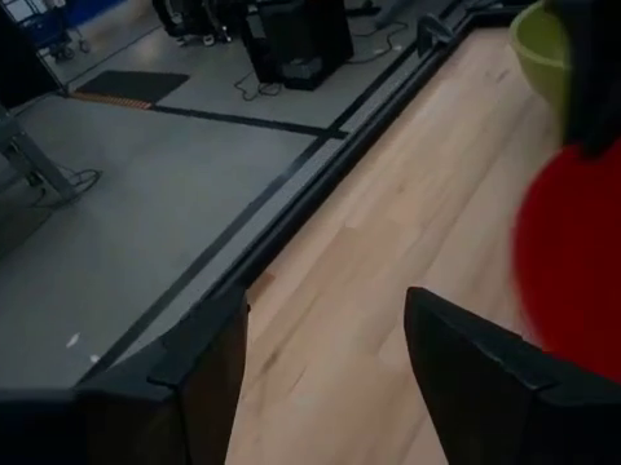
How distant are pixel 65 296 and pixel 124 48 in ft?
12.715

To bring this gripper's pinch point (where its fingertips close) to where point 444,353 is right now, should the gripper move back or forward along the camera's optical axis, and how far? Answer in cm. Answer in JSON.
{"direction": "back", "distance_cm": 2.4}

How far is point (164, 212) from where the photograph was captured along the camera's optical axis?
2.136 m

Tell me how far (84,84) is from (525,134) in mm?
4784

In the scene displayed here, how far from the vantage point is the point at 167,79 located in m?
3.570

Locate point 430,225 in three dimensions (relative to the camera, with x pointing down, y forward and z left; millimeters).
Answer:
(-6, 369, -104)

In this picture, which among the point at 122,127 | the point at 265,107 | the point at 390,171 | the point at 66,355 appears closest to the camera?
the point at 390,171

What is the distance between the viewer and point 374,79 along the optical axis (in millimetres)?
2522

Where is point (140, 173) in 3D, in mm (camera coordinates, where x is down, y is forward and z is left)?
(-359, 2522, 1041)

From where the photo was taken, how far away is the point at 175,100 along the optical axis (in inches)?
126.02

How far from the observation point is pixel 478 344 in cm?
7.5

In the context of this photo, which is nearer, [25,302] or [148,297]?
[148,297]

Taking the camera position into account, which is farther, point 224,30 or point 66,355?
point 224,30

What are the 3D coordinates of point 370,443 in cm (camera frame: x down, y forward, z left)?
(13.0, 25.6, -3.7)

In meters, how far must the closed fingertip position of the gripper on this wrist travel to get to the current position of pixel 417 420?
0.186

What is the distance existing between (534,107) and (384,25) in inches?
117.10

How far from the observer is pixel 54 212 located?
8.133 ft

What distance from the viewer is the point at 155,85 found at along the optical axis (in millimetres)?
3518

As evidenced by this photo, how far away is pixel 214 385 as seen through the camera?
72mm

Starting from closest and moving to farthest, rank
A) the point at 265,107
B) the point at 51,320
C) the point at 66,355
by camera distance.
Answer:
the point at 66,355 < the point at 51,320 < the point at 265,107

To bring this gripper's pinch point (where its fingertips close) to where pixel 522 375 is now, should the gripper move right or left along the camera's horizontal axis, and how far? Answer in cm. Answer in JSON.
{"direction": "right", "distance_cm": 2.6}

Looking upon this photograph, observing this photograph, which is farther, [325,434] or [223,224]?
[223,224]

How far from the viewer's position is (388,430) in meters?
0.259

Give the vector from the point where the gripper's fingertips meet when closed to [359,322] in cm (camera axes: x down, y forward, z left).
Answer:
(4.8, 21.1, -3.0)

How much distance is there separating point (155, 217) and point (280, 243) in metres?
1.887

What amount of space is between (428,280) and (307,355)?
0.362ft

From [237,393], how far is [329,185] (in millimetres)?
355
